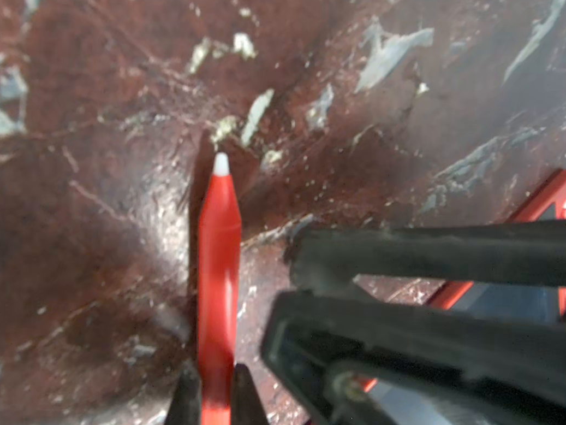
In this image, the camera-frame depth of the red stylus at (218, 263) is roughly 8 centimetres.
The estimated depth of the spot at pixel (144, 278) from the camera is 8 centimetres.
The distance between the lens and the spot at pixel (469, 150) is 13 centimetres.
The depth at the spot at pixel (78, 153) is 6 centimetres.
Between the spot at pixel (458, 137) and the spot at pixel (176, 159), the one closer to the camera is the spot at pixel (176, 159).
